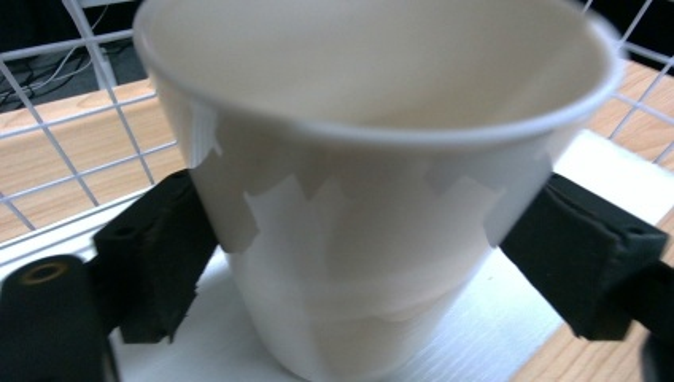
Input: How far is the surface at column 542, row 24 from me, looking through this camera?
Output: 0.07 metres
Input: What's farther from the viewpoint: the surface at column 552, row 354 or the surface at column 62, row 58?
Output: The surface at column 62, row 58
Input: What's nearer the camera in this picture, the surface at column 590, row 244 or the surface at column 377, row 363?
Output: The surface at column 590, row 244
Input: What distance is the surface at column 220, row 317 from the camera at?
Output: 0.12 metres
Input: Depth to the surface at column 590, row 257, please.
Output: 0.07 metres
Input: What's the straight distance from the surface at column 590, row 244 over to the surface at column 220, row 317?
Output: 0.11 metres
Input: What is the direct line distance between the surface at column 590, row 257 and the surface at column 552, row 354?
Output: 0.09 metres
